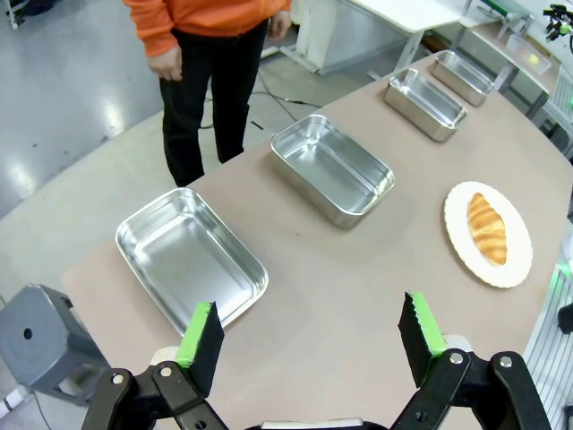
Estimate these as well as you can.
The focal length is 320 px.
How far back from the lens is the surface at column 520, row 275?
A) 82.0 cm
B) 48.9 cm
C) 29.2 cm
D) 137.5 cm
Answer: B
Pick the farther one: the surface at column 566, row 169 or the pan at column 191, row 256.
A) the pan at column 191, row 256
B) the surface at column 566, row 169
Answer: B
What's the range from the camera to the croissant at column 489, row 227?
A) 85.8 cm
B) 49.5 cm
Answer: B
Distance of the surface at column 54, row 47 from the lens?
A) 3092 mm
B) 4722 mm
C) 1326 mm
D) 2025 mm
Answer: D
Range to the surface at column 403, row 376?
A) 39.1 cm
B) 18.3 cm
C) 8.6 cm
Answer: A
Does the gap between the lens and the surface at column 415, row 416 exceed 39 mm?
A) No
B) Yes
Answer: B
